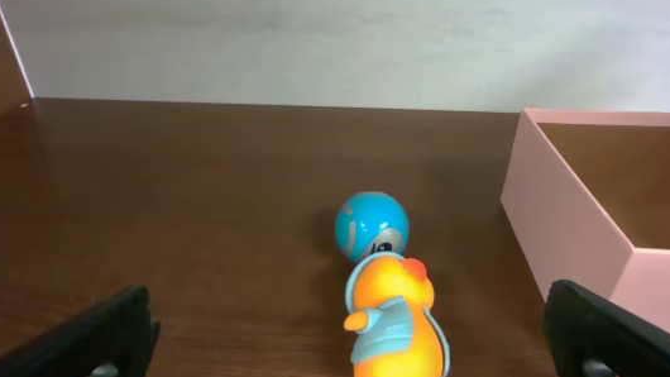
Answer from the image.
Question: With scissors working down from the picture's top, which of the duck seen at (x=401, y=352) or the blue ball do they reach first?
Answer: the blue ball

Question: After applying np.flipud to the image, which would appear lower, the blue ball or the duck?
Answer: the blue ball

